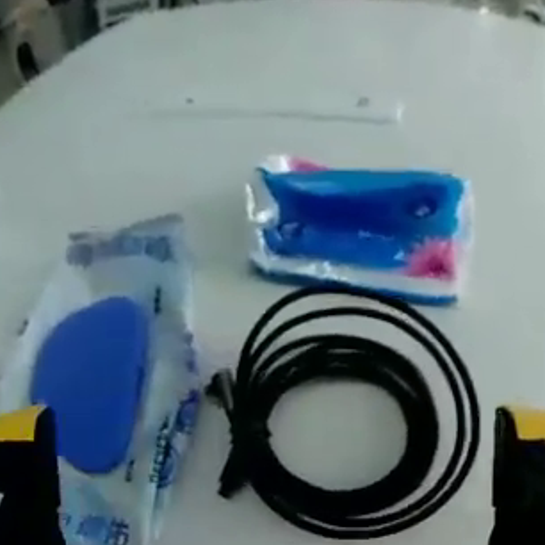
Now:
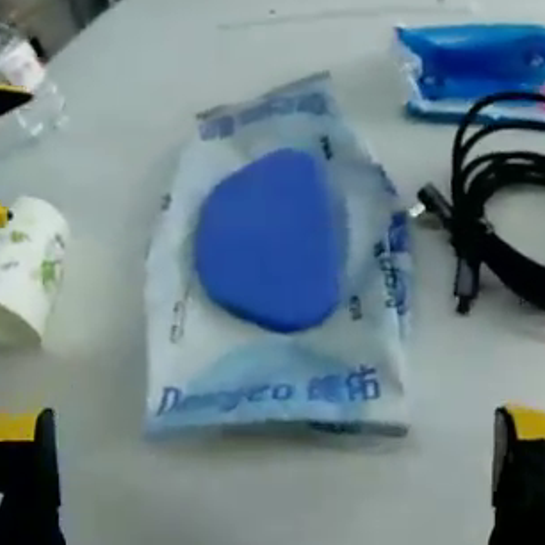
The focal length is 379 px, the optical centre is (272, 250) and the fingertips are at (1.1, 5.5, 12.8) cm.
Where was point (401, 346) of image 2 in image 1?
[152, 514]
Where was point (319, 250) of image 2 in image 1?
[118, 408]
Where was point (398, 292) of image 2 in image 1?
[164, 469]
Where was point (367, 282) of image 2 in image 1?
[144, 452]
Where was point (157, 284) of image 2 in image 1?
[3, 403]
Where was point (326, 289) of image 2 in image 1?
[115, 445]
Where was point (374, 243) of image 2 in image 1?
[164, 414]
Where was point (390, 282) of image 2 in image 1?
[160, 458]
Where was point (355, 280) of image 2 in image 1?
[138, 444]
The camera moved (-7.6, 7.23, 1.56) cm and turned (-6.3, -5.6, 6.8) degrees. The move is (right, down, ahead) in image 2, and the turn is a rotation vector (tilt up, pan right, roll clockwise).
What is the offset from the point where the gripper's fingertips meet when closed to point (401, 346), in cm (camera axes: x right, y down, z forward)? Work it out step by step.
Same point in image 1: (152, 514)
Lens distortion: too large to triangulate
Depth by eye ≈ 13.5 cm
Right of the camera ≈ 4.9 cm
Down from the camera ≈ 3.7 cm
From the fingertips = (right, down, depth) − fingertips = (4.9, 3.7, 13.5) − (1.1, 5.5, 12.8) = (3.8, -1.8, 0.7) cm
If I closed now, would that point be between the fingertips? no
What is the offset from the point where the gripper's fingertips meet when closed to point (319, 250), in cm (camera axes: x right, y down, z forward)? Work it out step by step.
Same point in image 1: (118, 408)
Lens distortion: too large to triangulate
Depth by eye ≈ 17.2 cm
Right of the camera = (x − centre x) × depth ÷ focal length = (319 − 272) × 17.2 ÷ 379 = 2.1 cm
Down from the camera = (y − centre y) × depth ÷ focal length = (250 − 250) × 17.2 ÷ 379 = 0.0 cm
From the fingertips = (right, down, depth) − fingertips = (2.1, 0.0, 17.2) − (1.1, 5.5, 12.8) = (1.0, -5.5, 4.4) cm
If I closed now, would that point be between the fingertips? no
